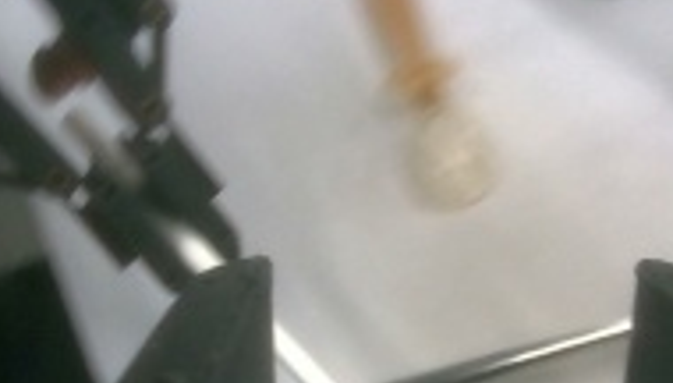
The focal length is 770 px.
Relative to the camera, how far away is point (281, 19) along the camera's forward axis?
0.345 m

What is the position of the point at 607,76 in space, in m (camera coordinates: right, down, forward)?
(0.105, -0.044, 0.298)

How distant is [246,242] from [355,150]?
5.5 cm

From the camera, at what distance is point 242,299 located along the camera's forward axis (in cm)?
9.0

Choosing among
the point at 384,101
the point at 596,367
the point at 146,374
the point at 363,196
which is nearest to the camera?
the point at 146,374

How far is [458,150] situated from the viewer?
0.283 metres

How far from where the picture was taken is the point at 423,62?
305 mm

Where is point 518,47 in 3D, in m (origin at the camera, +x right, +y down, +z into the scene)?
(0.074, -0.058, 0.314)

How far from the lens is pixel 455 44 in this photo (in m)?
0.320

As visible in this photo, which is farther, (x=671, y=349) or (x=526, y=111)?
(x=526, y=111)

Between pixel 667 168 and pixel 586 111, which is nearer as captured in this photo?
pixel 667 168

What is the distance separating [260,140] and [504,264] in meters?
0.107

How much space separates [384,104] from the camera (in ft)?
0.994

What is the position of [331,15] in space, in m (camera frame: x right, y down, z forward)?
(-0.002, -0.075, 0.342)

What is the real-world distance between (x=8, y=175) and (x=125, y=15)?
0.047m

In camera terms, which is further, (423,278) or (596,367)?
(423,278)

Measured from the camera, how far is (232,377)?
7.7 cm

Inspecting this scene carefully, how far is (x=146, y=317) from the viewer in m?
0.254

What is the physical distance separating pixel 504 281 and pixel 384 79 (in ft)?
0.347

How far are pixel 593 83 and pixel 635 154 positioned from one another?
0.126 feet

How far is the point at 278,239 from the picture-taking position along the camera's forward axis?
267 millimetres

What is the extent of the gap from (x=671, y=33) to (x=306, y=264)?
0.578 ft

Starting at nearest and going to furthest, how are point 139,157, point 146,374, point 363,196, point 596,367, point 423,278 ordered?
point 146,374, point 139,157, point 596,367, point 423,278, point 363,196
